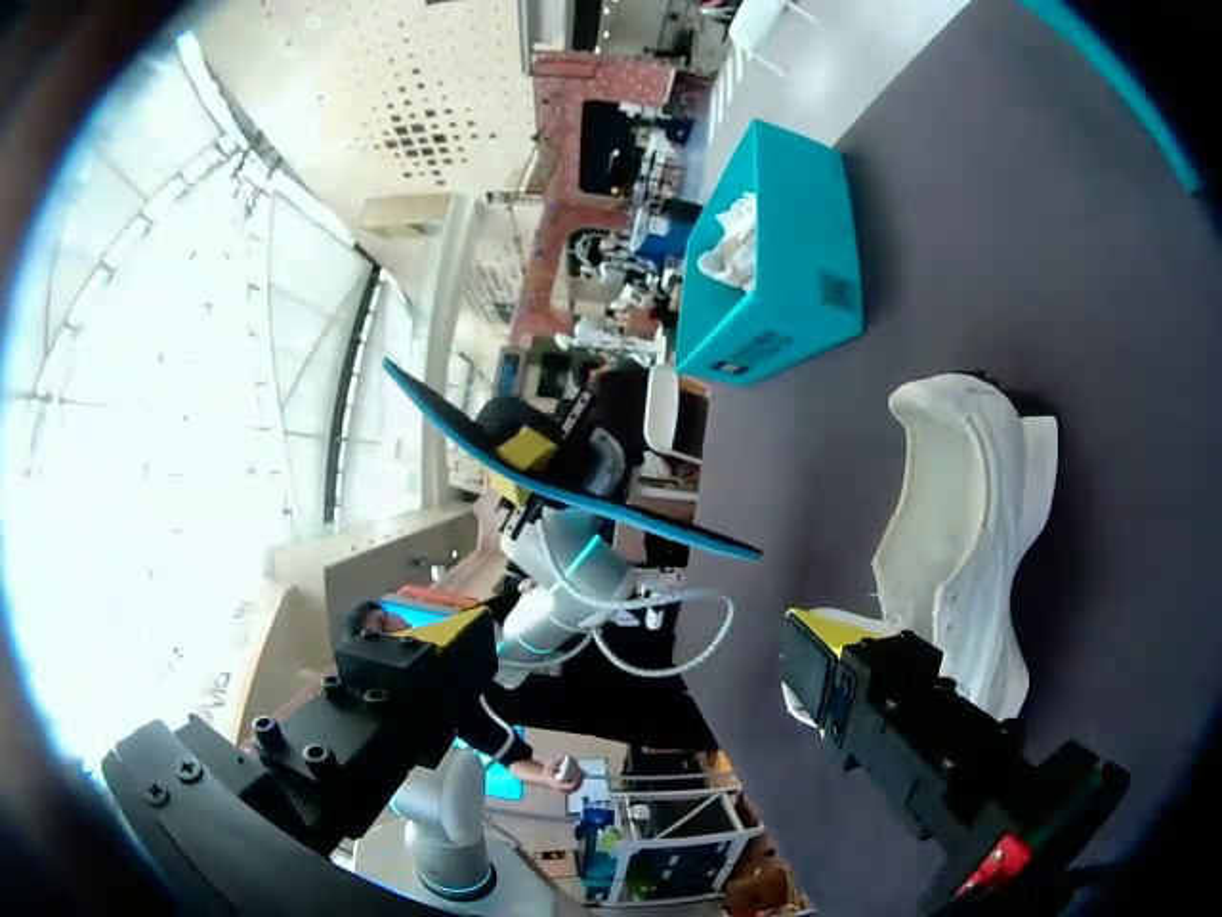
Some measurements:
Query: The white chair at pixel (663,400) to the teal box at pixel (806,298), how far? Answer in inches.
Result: 57.6
